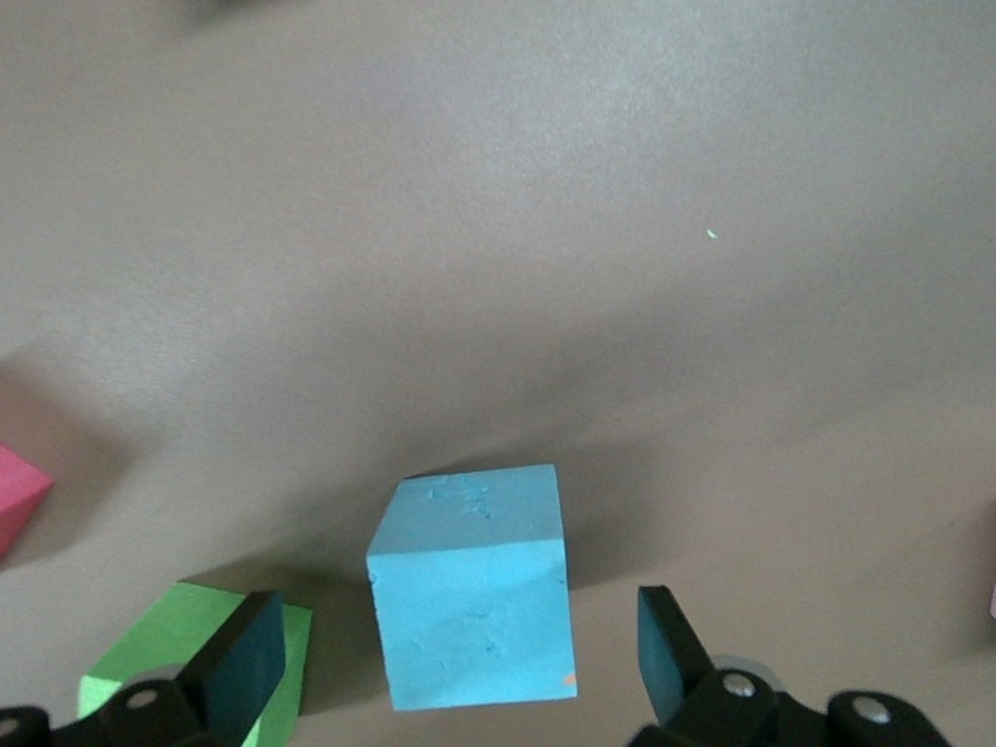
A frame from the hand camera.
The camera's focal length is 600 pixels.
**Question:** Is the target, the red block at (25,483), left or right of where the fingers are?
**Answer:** left

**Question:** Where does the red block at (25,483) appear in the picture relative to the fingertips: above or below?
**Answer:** above

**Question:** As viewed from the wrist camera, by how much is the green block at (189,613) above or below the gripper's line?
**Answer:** 4.3 centimetres down

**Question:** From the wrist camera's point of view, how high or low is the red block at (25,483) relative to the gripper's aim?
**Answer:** 0.9 centimetres up

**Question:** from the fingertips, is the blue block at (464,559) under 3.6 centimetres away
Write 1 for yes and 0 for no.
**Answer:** 1

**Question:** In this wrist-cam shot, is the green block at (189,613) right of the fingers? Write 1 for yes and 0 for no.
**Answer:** 0

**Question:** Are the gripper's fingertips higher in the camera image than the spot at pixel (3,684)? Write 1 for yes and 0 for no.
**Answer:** 1

